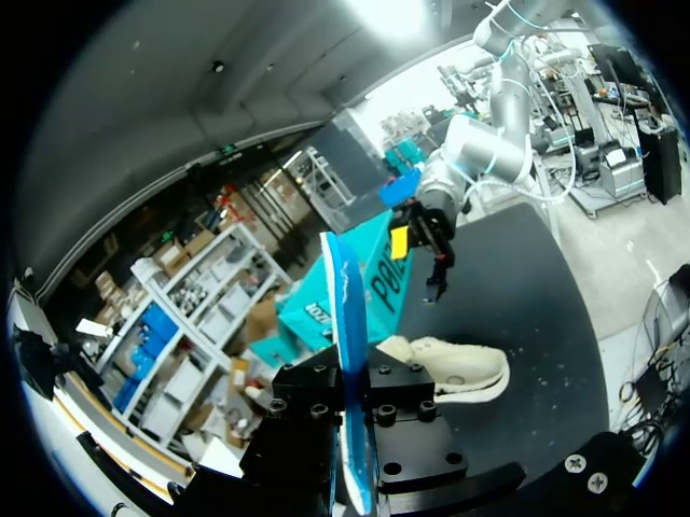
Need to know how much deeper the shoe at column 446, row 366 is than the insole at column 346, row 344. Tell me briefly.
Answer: About 0.23 metres.
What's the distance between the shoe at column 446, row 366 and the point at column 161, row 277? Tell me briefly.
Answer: Estimated: 2.29 metres.
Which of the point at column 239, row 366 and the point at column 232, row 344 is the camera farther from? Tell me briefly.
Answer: The point at column 232, row 344, by depth.
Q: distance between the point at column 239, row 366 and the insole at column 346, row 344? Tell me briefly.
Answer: approx 1.96 metres
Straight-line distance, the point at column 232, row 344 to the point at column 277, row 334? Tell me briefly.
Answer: Straight line: 0.89 metres.
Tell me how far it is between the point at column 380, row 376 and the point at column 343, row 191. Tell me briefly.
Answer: Around 4.21 metres.
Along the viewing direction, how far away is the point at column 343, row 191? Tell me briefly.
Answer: I'd estimate 4.04 metres.
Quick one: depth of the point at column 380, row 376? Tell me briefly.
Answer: That's 0.08 metres.
